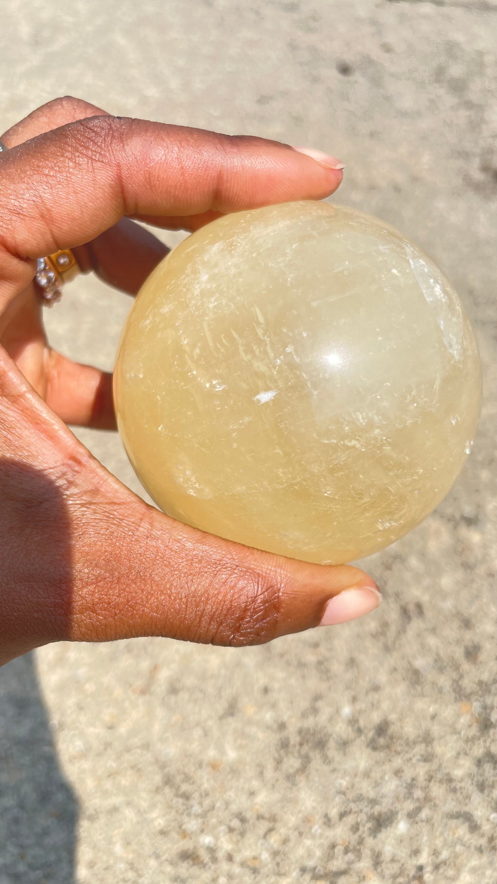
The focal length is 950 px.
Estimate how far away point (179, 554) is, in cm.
20.1
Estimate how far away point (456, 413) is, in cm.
20.0
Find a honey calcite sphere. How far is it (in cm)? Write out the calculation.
Pixel: (297, 382)
Edges: (125, 329), (472, 435)
Size in pixels = sqrt((472 - 125)**2 + (435 - 329)**2) = 363 px
True size ~ 7.5 cm
Distance = focal length * true size / size in pixels = 950 * 7.5 / 363 = 19.6 cm
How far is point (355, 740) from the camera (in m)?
0.274
